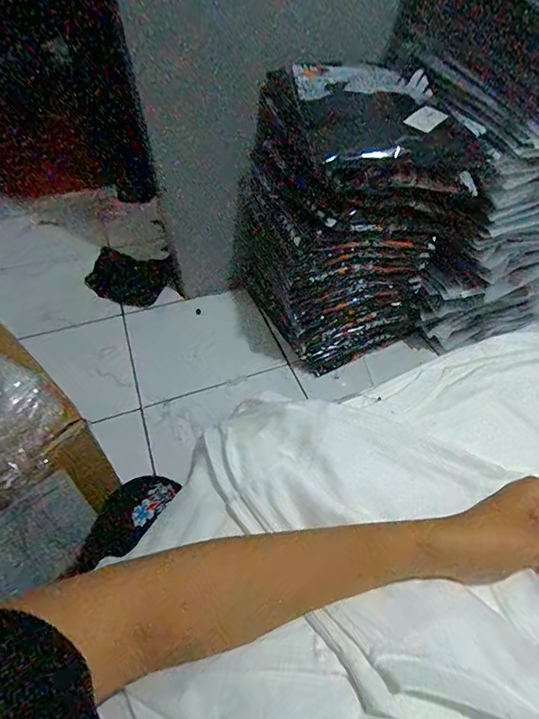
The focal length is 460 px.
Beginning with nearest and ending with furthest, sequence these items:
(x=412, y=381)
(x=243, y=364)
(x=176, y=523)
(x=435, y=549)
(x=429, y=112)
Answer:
(x=435, y=549) < (x=176, y=523) < (x=412, y=381) < (x=429, y=112) < (x=243, y=364)

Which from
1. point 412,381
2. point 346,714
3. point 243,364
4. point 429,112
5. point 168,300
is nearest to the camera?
point 346,714

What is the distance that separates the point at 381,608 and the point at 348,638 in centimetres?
3.0

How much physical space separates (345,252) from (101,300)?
66.1 centimetres

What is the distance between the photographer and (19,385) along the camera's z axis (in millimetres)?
491

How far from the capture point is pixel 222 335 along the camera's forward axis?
3.354 ft

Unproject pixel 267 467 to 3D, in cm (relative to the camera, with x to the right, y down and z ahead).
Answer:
(-0.1, 9.1, 38.9)

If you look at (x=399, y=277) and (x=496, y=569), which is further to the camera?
(x=399, y=277)

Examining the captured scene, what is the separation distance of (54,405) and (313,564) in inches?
13.46

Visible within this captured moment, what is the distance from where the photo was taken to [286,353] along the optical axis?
3.027 feet

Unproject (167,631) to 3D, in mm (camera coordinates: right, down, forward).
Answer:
(-66, 178, 311)

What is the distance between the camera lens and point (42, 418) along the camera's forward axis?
0.511m

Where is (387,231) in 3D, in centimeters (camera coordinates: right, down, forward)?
(19.6, -21.0, 74.5)

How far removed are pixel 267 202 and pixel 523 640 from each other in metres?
0.800

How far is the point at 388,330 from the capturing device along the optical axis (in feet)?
3.016

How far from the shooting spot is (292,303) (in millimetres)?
846

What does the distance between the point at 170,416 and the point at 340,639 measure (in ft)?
2.078

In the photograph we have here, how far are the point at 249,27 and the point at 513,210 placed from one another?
0.489 m

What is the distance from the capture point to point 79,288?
3.720 ft

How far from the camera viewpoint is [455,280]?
82.1cm

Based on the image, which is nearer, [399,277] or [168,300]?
[399,277]

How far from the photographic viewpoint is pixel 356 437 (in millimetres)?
390
